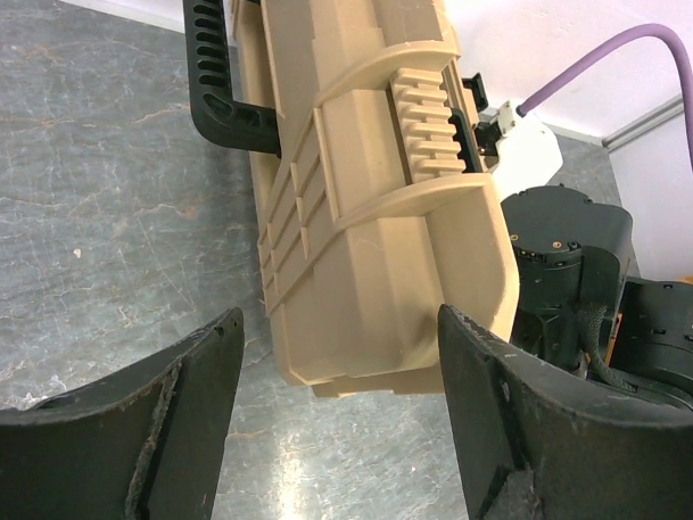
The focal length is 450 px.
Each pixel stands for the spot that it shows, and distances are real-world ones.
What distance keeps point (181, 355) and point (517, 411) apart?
72 mm

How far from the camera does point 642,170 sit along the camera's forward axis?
927 millimetres

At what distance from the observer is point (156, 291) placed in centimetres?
49.4

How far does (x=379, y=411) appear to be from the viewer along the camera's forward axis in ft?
1.84

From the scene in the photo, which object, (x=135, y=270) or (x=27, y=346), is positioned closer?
(x=27, y=346)

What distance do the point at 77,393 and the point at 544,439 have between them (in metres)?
0.08

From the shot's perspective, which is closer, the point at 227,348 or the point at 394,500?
the point at 227,348

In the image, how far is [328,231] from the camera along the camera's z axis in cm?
17.7

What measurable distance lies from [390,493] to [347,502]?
0.06m

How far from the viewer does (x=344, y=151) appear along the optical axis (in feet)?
0.56

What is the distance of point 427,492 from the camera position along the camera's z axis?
21.80 inches

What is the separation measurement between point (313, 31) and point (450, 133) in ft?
0.26

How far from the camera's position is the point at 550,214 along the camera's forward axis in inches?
9.79

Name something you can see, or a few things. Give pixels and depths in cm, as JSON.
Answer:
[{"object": "lid", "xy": [373, 213], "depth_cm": 15.7}]

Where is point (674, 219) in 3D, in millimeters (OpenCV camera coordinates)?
(633, -79, 853)

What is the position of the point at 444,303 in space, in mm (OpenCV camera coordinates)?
(35, 15, 159)

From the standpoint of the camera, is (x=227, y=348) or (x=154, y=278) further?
(x=154, y=278)

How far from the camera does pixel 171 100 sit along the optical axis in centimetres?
57.0
